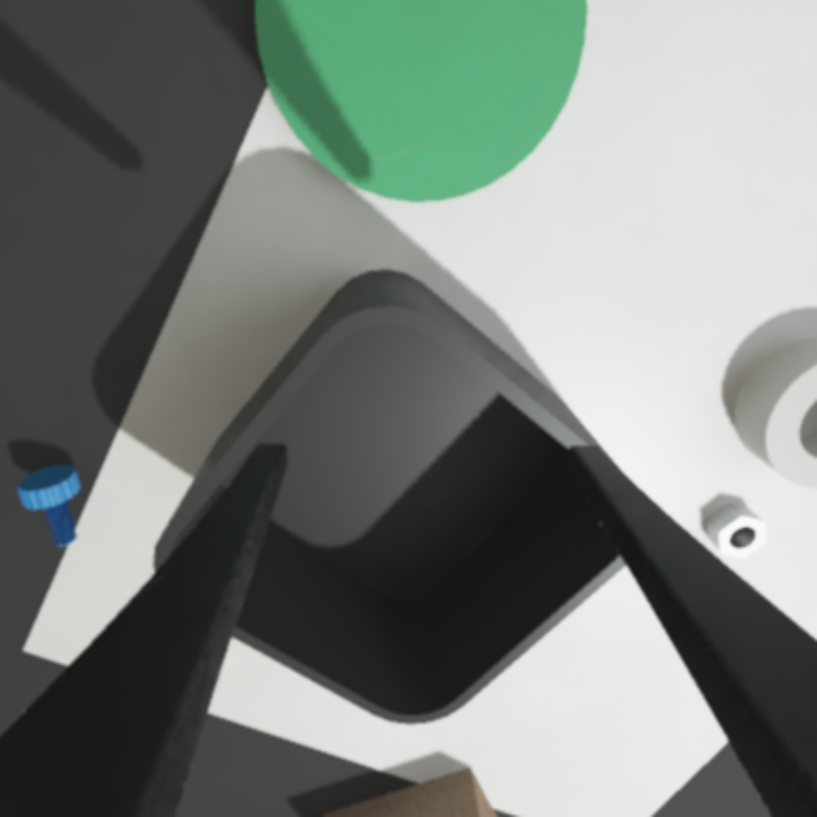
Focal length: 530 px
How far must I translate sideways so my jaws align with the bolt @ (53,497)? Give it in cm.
For the bolt @ (53,497): 13.4 cm to the left.
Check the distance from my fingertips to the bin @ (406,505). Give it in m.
Something like 0.113 m.
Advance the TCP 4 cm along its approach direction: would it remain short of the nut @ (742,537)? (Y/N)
Y
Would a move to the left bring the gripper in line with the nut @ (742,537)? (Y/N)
N
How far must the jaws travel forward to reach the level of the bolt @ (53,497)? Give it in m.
The bolt @ (53,497) is 0.068 m ahead.
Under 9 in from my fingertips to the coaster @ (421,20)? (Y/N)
Y
